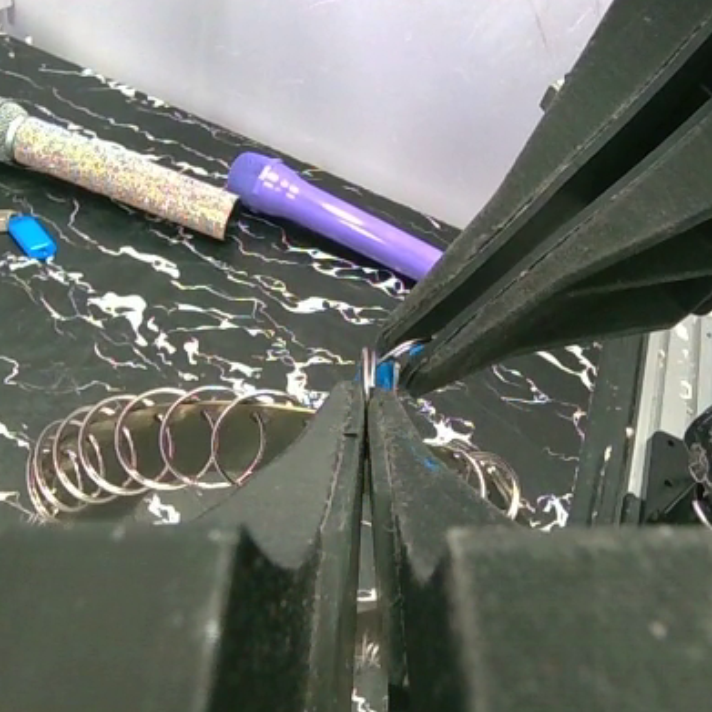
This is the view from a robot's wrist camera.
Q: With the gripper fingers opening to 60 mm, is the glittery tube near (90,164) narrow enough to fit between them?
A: Yes
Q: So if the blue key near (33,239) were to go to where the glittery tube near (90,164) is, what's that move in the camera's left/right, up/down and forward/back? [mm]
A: Right by 29 mm, up by 64 mm, forward by 35 mm
